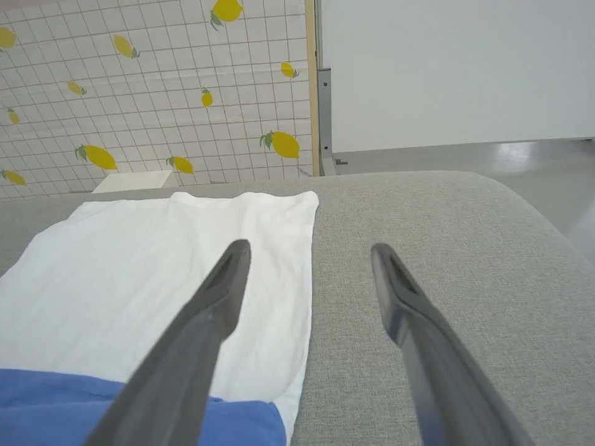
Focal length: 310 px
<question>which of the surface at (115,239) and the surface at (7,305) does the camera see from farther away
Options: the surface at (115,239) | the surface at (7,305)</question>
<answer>the surface at (115,239)</answer>
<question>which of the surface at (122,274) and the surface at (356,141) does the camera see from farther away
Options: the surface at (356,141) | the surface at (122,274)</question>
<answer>the surface at (356,141)</answer>
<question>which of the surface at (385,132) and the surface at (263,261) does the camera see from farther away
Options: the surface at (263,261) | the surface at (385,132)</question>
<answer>the surface at (385,132)</answer>
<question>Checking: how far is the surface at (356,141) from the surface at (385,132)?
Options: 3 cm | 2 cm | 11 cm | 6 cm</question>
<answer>11 cm</answer>
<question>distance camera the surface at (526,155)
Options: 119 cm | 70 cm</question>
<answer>119 cm</answer>
